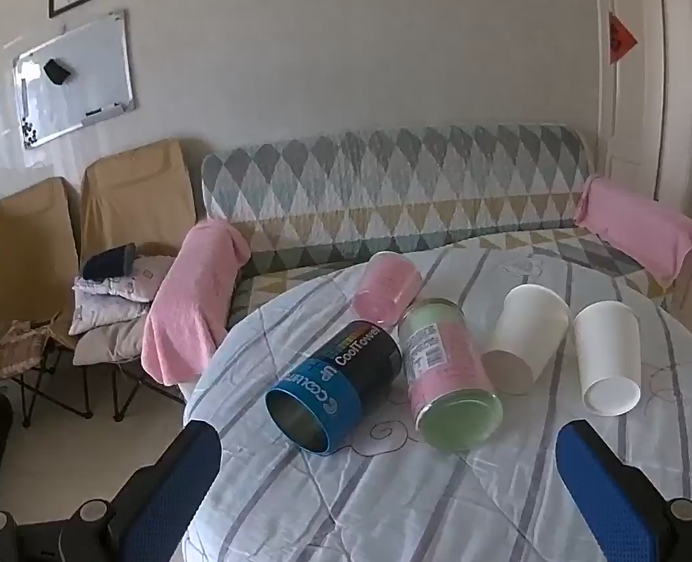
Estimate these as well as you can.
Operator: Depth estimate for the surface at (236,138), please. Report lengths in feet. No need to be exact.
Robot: 5
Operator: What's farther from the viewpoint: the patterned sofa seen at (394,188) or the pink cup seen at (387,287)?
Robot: patterned sofa
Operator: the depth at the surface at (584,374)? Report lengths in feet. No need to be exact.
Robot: 1
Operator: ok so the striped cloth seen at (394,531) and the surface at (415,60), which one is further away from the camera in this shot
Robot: surface at (415,60)
